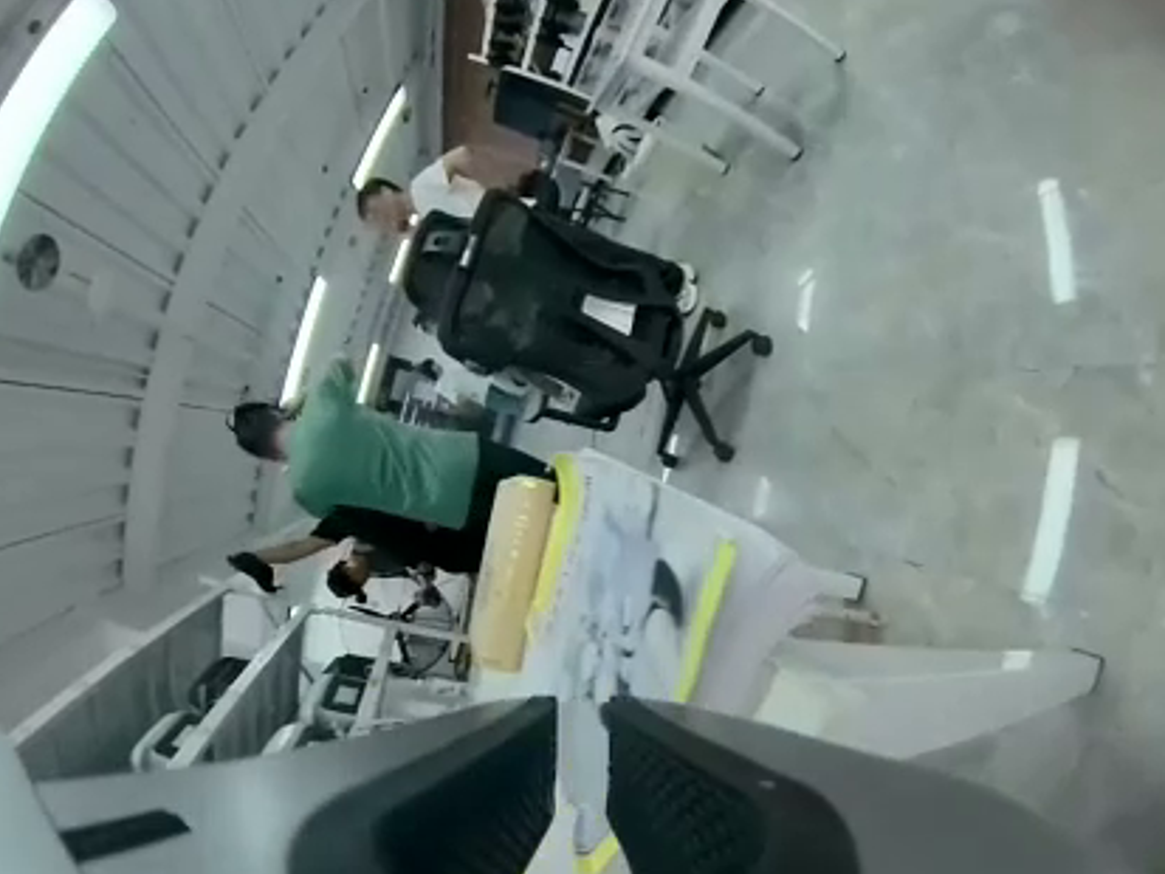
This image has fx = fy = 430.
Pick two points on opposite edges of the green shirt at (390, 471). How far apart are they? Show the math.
Real span ≈ 69.3 cm
Edges: (297, 419), (467, 515)
Apparent span = sqrt((467 - 297)^2 + (515 - 419)^2) = 195 px
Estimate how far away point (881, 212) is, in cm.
94.6
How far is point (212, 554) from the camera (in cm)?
295.8
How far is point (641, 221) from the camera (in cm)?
301.4
